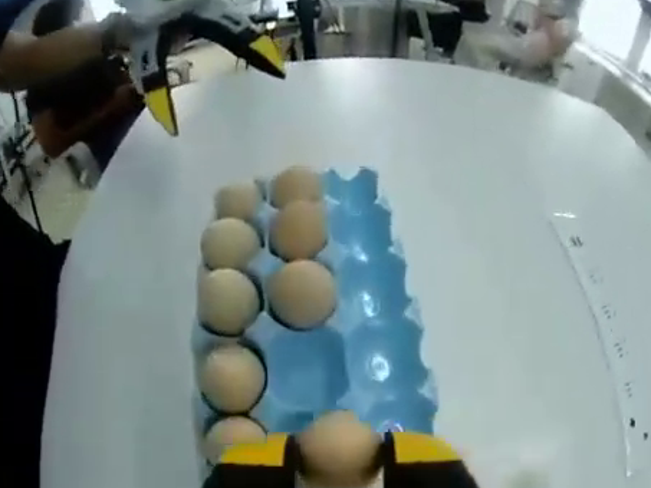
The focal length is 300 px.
| measured depth of the dimpled blue egg tray at pixel (372, 348) | 17 centimetres |
| pixel (295, 353) vs the smooth tan egg at pixel (336, 452) depth delta | 9 centimetres |
| pixel (375, 303) camera depth | 19 centimetres |
| straight-line distance the dimpled blue egg tray at pixel (372, 348) to the smooth tan egg at pixel (336, 452) | 9 centimetres |
